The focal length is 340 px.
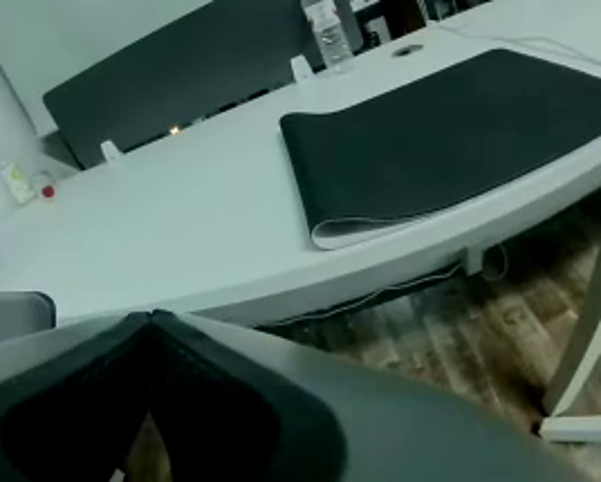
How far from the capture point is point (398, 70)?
0.607 m

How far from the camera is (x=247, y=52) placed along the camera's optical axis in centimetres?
68.9

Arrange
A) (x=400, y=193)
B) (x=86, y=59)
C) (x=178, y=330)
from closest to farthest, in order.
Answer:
1. (x=178, y=330)
2. (x=400, y=193)
3. (x=86, y=59)

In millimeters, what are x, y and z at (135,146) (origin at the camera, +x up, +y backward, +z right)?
(232, -778, -412)

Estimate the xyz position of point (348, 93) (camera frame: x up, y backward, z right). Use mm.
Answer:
(256, -604, 99)

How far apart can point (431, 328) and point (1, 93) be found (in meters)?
1.543

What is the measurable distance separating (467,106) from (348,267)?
0.271 meters

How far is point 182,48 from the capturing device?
2.129 feet

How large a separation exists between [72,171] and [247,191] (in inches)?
39.51

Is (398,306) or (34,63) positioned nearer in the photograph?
(34,63)

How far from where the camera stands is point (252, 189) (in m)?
0.449

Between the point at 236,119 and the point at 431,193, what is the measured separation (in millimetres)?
485

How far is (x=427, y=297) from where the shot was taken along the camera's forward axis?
1.185 meters

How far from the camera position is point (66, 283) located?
1.276 feet

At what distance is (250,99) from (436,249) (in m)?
0.608

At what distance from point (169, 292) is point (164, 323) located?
25.4 centimetres

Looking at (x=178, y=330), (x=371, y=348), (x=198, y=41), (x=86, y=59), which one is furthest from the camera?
(x=371, y=348)

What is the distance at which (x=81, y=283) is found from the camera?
1.245 ft

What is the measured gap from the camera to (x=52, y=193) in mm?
672

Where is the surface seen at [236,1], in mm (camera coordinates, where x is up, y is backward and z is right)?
(507, -613, -100)

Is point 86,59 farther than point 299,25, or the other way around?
point 86,59

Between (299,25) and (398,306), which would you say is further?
(398,306)

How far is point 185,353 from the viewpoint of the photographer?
89mm
